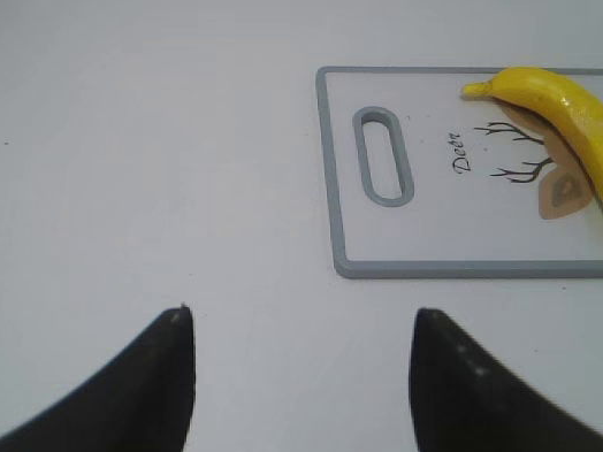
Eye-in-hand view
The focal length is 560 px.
depth check: pixel (191, 92) vs pixel (136, 434), which is farther
pixel (191, 92)
Can you estimate how far pixel (467, 361) is from pixel (174, 200) in cm?
35.7 centimeters
Camera distance of pixel (290, 46) in cm?
55.1 centimeters
Depth of pixel (151, 283) from the viewer in cm?
38.4 centimeters
how far away is pixel (174, 200) from the camera in this shot
Give it in cm.
42.8 centimeters
